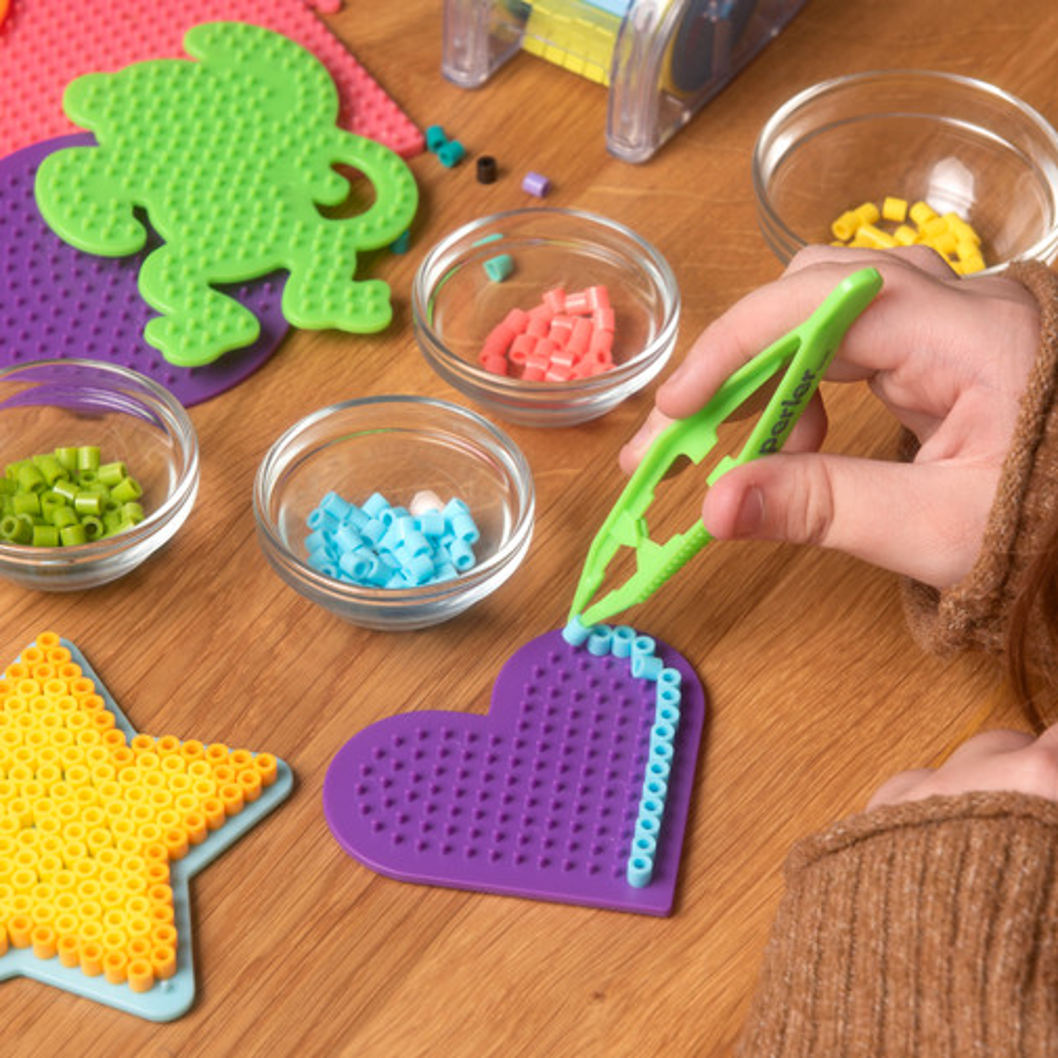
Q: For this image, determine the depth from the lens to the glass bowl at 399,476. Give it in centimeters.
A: 55.9
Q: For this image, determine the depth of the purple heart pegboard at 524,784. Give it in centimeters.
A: 50.6
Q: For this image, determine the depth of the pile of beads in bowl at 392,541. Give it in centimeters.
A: 53.6
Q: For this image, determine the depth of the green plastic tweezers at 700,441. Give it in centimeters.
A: 51.5
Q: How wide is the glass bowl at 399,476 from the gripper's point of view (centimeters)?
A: 6.5
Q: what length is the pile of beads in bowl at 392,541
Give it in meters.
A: 0.038
